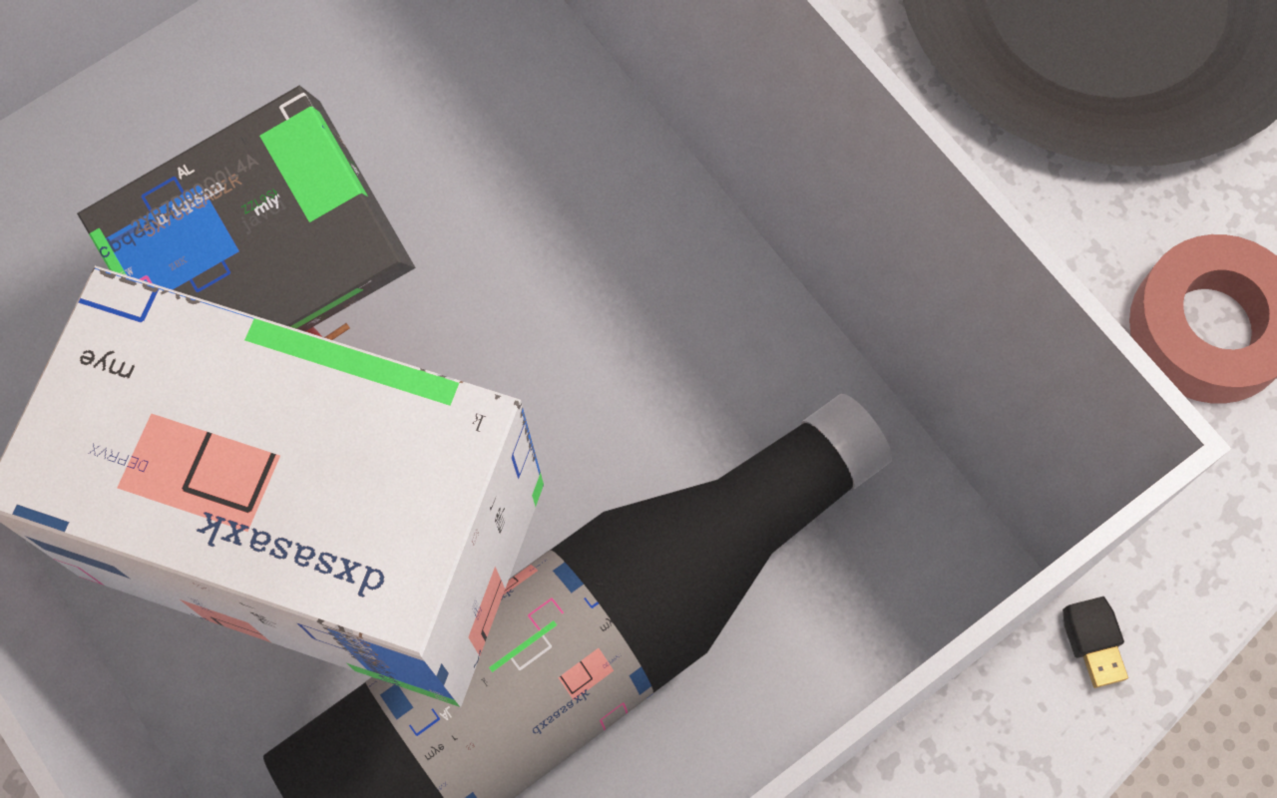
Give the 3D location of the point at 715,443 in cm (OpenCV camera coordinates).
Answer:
(2.9, 1.6, 61.7)

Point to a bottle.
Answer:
(587, 629)

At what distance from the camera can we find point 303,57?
0.669 metres

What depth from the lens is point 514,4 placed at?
2.223 ft

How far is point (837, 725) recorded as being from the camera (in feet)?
1.916

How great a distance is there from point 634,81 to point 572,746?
0.270 metres

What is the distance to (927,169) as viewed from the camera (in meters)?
0.486

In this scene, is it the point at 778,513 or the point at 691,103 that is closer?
the point at 778,513

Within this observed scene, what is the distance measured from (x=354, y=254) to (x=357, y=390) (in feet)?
0.316

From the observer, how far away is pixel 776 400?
62.3 cm

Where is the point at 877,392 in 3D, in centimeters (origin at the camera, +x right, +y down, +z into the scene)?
(9.0, -0.2, 62.4)

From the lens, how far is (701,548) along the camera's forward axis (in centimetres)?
54.9

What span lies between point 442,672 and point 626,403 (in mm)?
205

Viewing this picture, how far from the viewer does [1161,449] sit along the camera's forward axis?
466 millimetres

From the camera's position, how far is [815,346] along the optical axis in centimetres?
63.0

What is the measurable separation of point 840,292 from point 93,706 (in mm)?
293

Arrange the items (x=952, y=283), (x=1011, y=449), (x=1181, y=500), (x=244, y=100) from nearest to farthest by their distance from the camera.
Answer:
(x=952, y=283)
(x=1011, y=449)
(x=1181, y=500)
(x=244, y=100)

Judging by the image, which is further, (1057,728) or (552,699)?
(1057,728)
